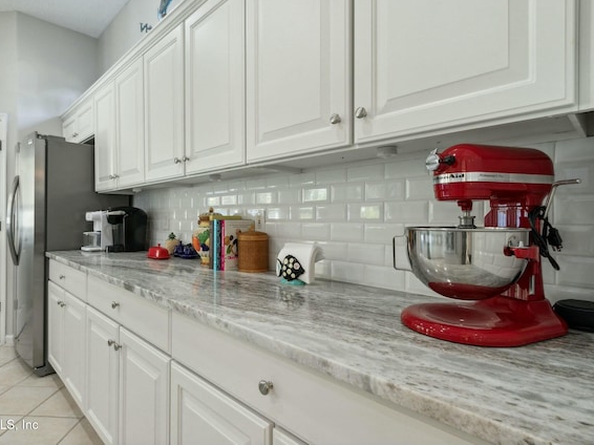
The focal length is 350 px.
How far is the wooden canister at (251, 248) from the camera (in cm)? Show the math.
Edges: (253, 230), (253, 272)
Real size ≈ 20.0 cm
Apparent size = 272 - 230 = 42 px
Depth = focal length * real size / apparent size = 350 * 20.0 / 42 = 166.7 cm
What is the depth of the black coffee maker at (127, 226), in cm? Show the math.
Edges: (127, 206), (127, 252)
Real size ≈ 33.7 cm
Apparent size = 252 - 206 = 46 px
Depth = focal length * real size / apparent size = 350 * 33.7 / 46 = 256.4 cm
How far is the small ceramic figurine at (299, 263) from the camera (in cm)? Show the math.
Edges: (276, 258), (322, 258)
Real size ≈ 17.4 cm
Apparent size = 322 - 276 = 46 px
Depth = focal length * real size / apparent size = 350 * 17.4 / 46 = 132.4 cm
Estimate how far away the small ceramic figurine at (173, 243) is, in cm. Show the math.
Edges: (172, 231), (170, 255)
Real size ≈ 15.8 cm
Apparent size = sqrt((172 - 170)^2 + (255 - 231)^2) = 24 px
Depth = focal length * real size / apparent size = 350 * 15.8 / 24 = 230.4 cm
